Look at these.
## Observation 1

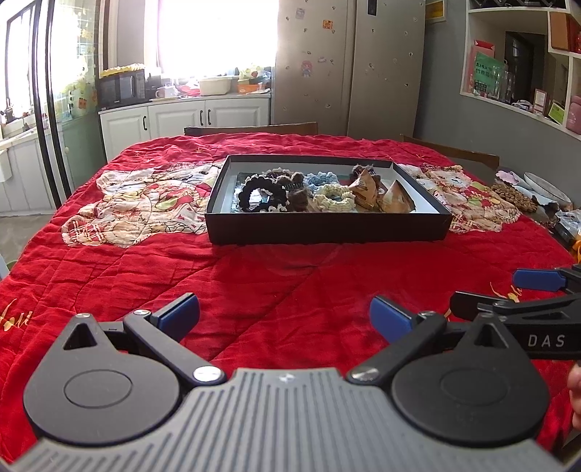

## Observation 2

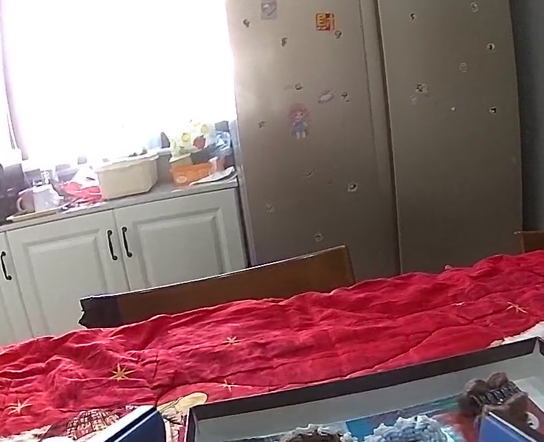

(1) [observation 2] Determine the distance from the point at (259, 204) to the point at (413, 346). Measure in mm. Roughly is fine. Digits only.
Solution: 1017
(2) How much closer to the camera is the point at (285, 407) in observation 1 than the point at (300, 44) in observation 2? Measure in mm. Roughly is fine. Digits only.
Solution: 1372
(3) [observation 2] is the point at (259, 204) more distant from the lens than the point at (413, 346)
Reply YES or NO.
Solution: YES
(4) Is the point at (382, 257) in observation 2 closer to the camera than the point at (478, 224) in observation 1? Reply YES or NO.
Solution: NO
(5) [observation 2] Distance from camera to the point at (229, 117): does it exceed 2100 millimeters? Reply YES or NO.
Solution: NO
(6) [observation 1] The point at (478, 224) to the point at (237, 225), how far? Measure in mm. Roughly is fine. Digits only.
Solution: 388
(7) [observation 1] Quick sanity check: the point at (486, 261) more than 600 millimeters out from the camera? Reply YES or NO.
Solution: NO
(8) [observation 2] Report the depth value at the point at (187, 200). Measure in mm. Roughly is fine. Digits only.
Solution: 1838
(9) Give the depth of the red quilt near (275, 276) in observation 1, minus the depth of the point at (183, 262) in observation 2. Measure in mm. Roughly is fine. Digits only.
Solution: -1592
